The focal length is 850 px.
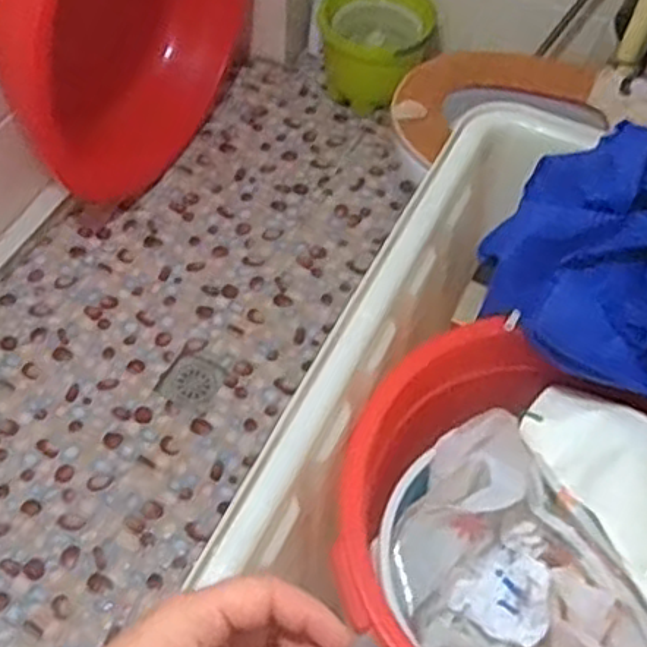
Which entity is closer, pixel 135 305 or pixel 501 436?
pixel 501 436

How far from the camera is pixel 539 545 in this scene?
106.3 centimetres

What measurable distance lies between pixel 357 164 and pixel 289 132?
0.20 meters

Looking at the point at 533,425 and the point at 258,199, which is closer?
the point at 533,425

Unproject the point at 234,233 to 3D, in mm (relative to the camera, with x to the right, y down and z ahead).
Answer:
(-193, -197, 1835)

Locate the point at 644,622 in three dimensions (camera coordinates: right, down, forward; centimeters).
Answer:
(31.7, 29.3, 91.2)

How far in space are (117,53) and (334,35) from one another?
21.54 inches

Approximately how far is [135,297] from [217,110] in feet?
1.96

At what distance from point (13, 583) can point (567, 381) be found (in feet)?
3.07

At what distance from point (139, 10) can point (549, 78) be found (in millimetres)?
899

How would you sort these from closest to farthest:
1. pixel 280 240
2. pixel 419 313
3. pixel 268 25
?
pixel 419 313 < pixel 280 240 < pixel 268 25

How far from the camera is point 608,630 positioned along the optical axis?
0.98 meters

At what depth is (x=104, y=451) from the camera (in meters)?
1.54

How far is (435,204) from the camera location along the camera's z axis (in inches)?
41.49

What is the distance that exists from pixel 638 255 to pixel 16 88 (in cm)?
115.9

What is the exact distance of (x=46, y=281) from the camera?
5.665 ft

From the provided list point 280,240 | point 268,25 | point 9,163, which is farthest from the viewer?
point 268,25

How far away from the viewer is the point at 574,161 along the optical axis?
3.441ft

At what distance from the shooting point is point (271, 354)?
1665mm

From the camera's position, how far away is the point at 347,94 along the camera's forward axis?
2.06 metres

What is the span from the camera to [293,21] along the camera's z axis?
2.10m

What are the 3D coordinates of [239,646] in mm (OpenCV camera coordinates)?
(-35, 129, 361)

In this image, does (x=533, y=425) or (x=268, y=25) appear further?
(x=268, y=25)
